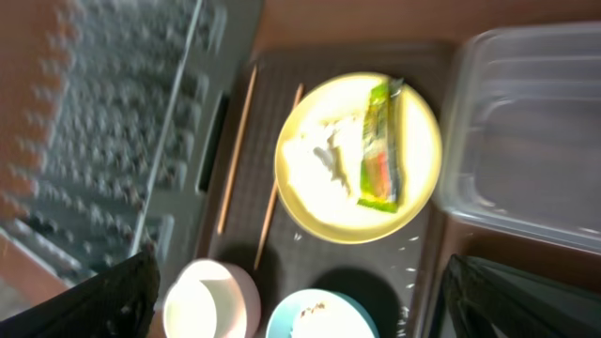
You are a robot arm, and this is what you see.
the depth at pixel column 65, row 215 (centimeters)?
59.1 cm

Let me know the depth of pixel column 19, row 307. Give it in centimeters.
67.1 cm

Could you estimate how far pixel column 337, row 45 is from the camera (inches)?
14.9 in

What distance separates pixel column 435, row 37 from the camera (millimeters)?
323 mm

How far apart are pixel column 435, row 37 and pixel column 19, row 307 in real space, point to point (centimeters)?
95.2 cm

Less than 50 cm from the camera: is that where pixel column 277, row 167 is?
yes

